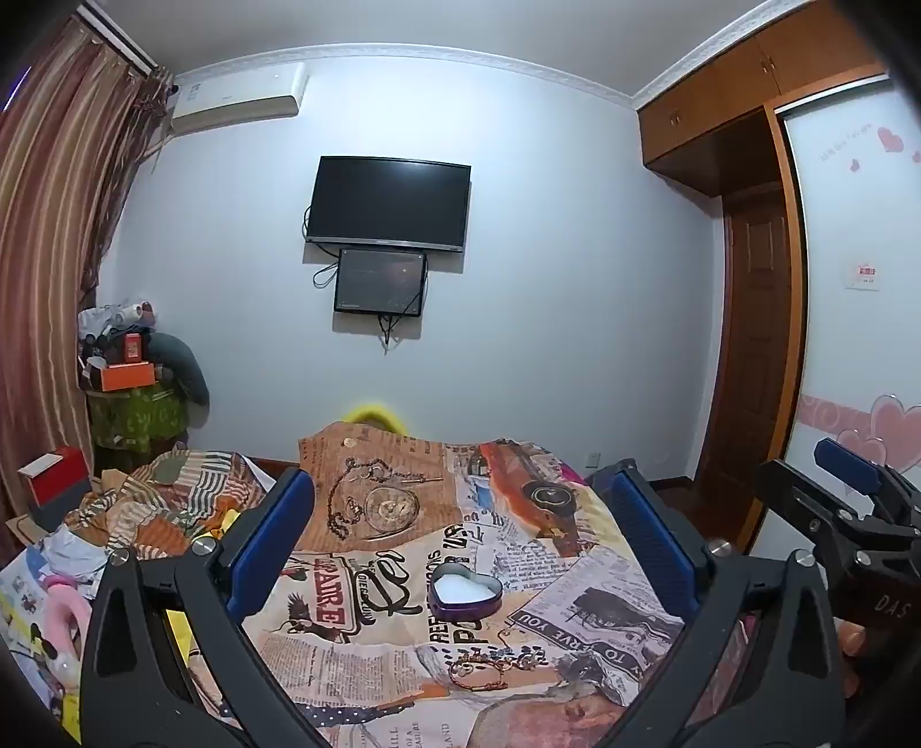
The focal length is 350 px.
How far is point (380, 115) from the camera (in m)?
1.442
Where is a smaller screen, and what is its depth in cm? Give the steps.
Position in the image: (380, 282)
Endpoints: (378, 315), (384, 250)
Apparent size = √((384 − 378)² + (315 − 250)²) = 65 px
Physical size ≈ 29.4 cm
Depth = focal length × physical size / apparent size = 350 × 29.4 / 65 = 158.3 cm
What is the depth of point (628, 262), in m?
1.769
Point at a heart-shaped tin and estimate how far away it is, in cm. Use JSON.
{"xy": [465, 596], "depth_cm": 40.7}
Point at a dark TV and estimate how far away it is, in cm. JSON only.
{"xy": [389, 205], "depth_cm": 146.0}
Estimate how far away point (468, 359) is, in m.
1.703
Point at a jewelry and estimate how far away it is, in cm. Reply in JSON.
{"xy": [490, 662], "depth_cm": 29.3}
